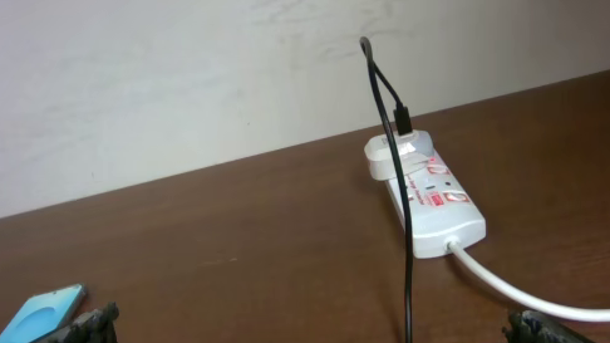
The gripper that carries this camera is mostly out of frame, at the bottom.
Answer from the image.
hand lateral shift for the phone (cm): 26.7 left
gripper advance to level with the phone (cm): 23.7
